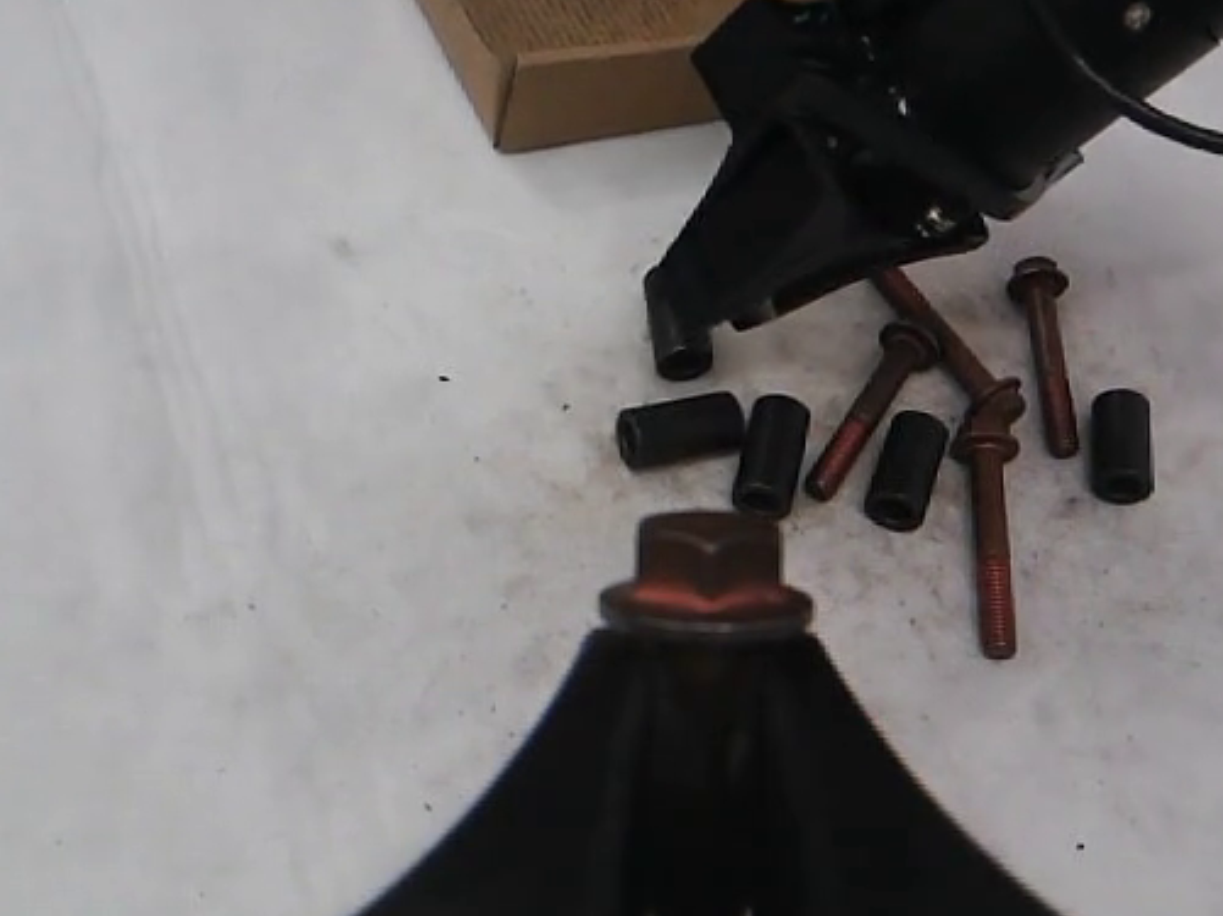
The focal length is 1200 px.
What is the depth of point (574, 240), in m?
0.388
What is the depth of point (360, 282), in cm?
35.6
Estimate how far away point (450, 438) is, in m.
0.332
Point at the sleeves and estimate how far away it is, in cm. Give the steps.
Pixel: (679, 433)
Endpoints: (617, 443), (742, 420)
Size in the image = sqrt((742 - 617)^2 + (443 - 420)^2) = 127 px
Actual size ≈ 3.6 cm
Distance from the camera = focal length * actual size / size in the image = 1200 * 3.6 / 127 = 34.0 cm
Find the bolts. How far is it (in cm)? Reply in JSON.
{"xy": [992, 509], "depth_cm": 35.4}
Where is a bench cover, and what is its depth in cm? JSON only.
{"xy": [213, 465], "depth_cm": 31.0}
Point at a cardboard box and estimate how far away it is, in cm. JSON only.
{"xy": [623, 91], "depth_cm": 40.2}
